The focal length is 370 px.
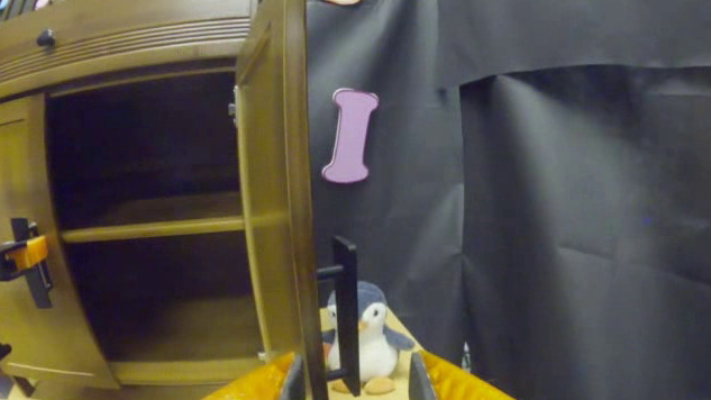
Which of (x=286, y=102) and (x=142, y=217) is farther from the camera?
(x=142, y=217)

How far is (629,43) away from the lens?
1.338ft

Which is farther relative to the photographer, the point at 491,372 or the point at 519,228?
the point at 491,372

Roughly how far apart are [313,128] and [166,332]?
0.709 m

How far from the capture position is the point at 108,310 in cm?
63.0

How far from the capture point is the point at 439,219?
1.106 meters

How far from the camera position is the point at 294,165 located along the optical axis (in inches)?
6.03

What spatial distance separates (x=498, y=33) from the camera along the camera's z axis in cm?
69.9

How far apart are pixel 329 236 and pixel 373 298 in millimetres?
553

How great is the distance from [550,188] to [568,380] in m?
0.455

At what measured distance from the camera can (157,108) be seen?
609mm

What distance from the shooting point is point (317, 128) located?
1007 millimetres

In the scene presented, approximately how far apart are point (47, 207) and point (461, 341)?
1.226 meters

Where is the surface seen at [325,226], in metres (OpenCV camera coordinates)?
(-0.091, 0.090, 1.081)

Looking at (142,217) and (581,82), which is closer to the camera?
(142,217)

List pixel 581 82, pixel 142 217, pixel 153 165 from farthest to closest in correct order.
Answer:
pixel 153 165, pixel 581 82, pixel 142 217

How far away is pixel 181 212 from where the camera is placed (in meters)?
0.466

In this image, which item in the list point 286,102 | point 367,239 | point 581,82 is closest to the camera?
point 286,102

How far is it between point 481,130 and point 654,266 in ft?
1.892

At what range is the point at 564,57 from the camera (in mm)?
543

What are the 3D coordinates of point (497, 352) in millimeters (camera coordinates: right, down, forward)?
(394, 473, 860)

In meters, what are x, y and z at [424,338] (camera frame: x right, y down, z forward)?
(0.243, 0.552, 1.168)

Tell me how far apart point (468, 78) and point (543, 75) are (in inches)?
9.84
